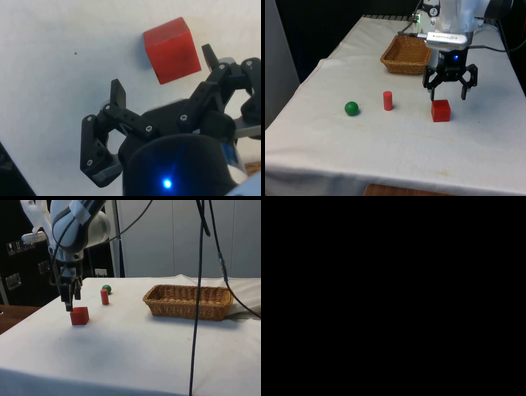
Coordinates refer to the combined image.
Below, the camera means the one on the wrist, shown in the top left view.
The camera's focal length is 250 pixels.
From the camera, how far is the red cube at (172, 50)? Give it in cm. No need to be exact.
around 26 centimeters
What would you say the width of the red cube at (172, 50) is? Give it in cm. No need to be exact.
around 5 centimeters
